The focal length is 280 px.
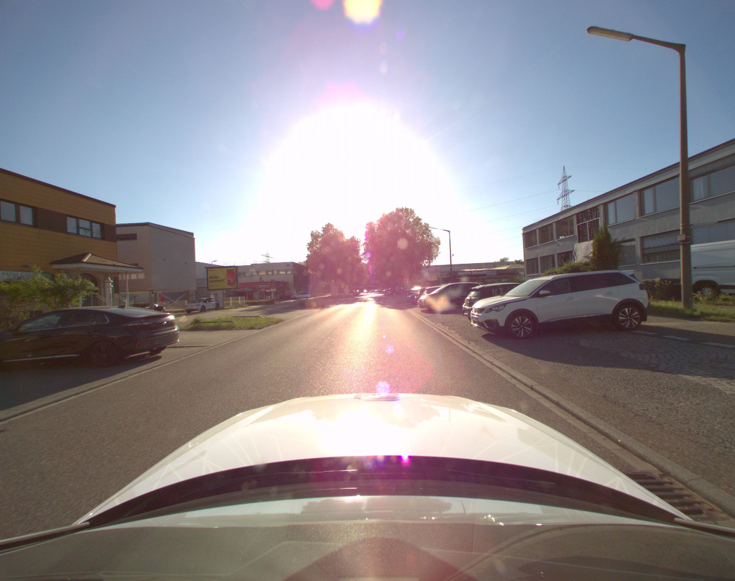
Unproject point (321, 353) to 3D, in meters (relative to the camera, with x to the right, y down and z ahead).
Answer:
(-1.29, 1.58, 6.88)

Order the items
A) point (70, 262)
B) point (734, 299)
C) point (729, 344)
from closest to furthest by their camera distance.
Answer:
point (729, 344)
point (734, 299)
point (70, 262)

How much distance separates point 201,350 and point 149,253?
90.9ft

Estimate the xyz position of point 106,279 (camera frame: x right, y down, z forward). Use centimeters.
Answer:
(-1997, -71, 2060)

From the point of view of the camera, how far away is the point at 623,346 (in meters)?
5.94

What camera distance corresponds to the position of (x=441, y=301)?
17.5m

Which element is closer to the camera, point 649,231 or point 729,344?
point 729,344

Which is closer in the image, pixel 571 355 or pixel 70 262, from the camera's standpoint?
pixel 571 355

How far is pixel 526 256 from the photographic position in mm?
32688

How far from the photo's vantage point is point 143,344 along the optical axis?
6.89 m

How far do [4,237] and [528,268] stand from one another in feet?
139

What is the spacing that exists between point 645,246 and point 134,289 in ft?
146

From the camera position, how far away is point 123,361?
7.01 meters

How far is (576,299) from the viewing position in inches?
290

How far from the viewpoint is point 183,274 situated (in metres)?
33.9

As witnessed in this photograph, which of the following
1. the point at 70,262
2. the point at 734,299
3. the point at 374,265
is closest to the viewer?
the point at 734,299

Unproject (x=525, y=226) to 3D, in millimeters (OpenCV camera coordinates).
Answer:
(18104, -7300, 32629)

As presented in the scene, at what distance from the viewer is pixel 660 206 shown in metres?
18.7

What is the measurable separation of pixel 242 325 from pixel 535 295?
12660mm

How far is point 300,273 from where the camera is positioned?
7168 centimetres

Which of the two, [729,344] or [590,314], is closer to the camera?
[729,344]

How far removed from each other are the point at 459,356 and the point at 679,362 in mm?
3610

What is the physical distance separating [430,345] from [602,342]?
393 cm
